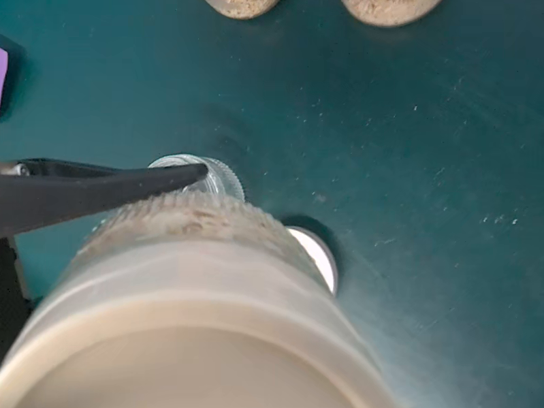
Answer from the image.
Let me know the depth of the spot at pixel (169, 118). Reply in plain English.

About 43.8 cm.

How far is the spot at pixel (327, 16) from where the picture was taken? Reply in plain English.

39.6 cm from the camera.

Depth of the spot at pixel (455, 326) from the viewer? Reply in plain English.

It's 37.1 cm away.

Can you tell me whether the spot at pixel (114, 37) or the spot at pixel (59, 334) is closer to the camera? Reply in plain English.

The spot at pixel (59, 334), by the look of it.

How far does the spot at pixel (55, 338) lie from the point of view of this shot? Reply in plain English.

I'd estimate 6.4 cm.

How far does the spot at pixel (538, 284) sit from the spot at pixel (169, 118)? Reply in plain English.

Best guess: 31.7 cm.

